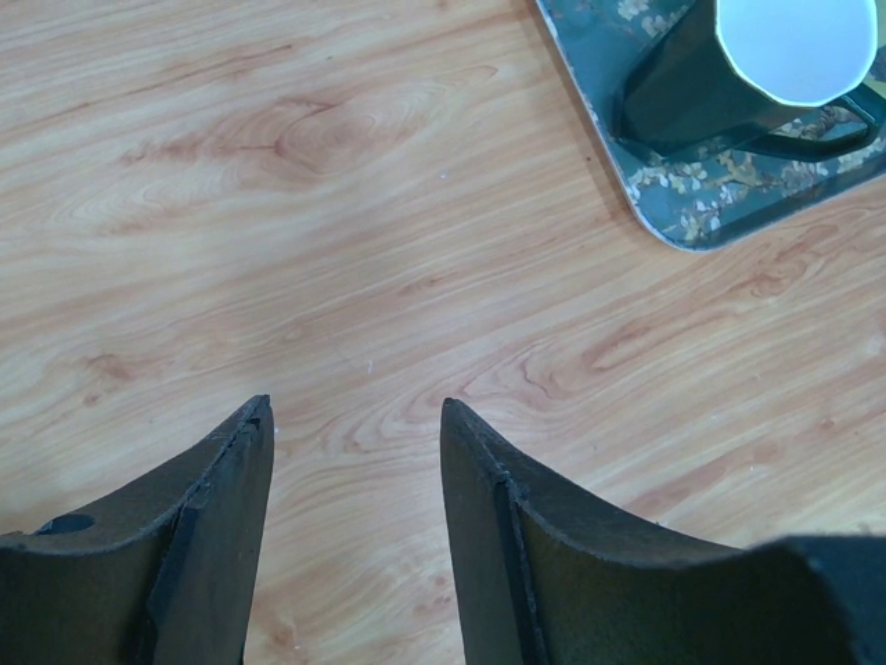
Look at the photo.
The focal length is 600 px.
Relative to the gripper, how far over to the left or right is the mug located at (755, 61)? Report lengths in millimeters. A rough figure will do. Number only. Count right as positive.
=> +181
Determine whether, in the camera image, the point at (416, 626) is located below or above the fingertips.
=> below
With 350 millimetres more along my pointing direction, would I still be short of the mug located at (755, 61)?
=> no
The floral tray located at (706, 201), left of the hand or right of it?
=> right
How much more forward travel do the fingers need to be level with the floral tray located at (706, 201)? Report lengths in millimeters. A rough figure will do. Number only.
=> 231
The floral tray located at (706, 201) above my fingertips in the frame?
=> yes
